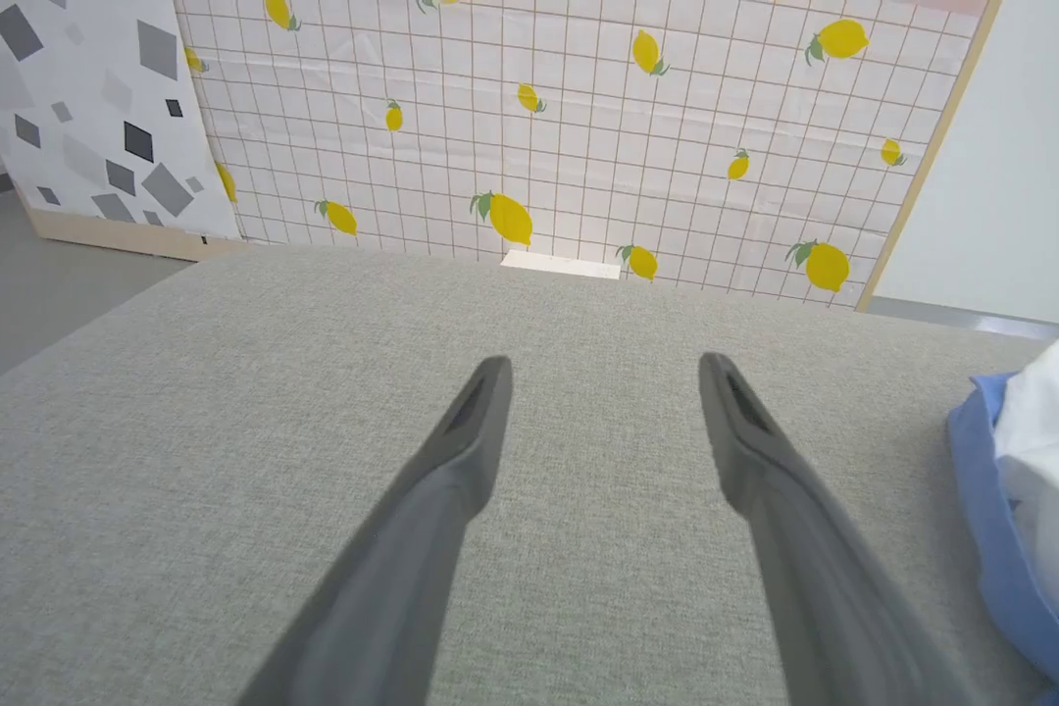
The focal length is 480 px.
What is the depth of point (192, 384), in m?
0.244
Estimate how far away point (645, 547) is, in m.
0.187
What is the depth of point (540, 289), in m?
0.367
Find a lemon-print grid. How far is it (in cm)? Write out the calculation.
Location: (300, 138)
Opposite edges: (213, 146), (921, 154)
Span in pixels = sqrt((921 - 213)^2 + (154 - 146)^2) = 708 px
Actual span: about 122.7 cm
Distance from the camera = focal length * actual span / span in pixels = 480 * 122.7 / 708 = 83.2 cm
